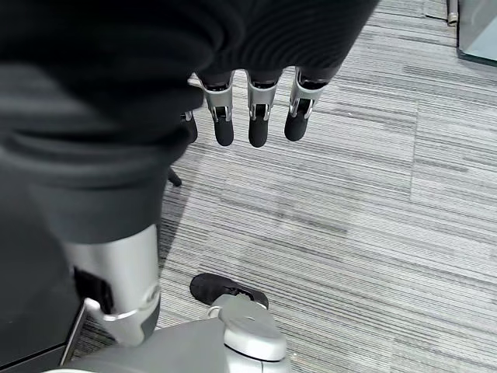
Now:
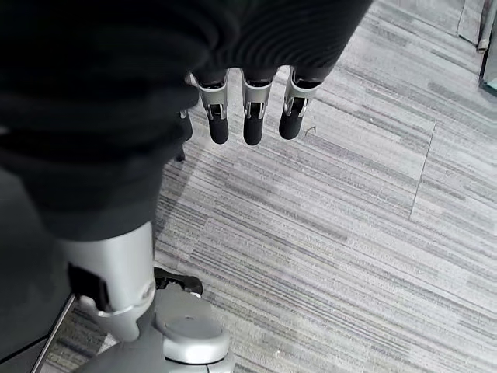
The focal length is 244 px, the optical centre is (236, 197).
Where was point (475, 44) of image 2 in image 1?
[445, 19]
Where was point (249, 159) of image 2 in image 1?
[239, 173]
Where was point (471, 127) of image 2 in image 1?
[458, 98]
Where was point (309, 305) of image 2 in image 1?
[319, 303]
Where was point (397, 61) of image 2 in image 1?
[367, 55]
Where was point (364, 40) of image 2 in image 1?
hidden
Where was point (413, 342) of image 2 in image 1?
[440, 329]
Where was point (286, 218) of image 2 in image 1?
[282, 221]
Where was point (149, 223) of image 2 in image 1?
on the gripper
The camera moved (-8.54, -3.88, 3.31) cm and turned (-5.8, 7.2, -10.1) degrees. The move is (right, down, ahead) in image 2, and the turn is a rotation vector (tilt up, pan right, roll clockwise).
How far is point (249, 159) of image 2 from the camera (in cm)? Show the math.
Match in image 1: (239, 173)
Lens distortion: small
Corrected for the turn = (239, 173) rotated by (5.8, -7.2, 10.1) degrees = (215, 146)
Shift in x = 215 - 249 = -34 px
Pixels from centre = 215 - 236 = -21 px
Depth = (focal length * move right - pixels from centre * move ahead) / shift = (244 * (-8.54) - (-21) * 3.31) / (-34) = (-2083.76 - (-69.51)) / (-34) = -2014.25 / (-34) = 59.2 cm
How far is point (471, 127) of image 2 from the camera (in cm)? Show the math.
Match in image 1: (458, 98)
Lens distortion: small
Corrected for the turn = (458, 98) rotated by (5.8, -7.2, 10.1) degrees = (429, 116)
Shift in x = 429 - 471 = -42 px
Pixels from centre = 429 - 236 = 193 px
Depth = (focal length * move right - pixels from centre * move ahead) / shift = (244 * (-8.54) - 193 * 3.31) / (-42) = (-2083.76 - 638.83) / (-42) = -2722.59 / (-42) = 64.8 cm
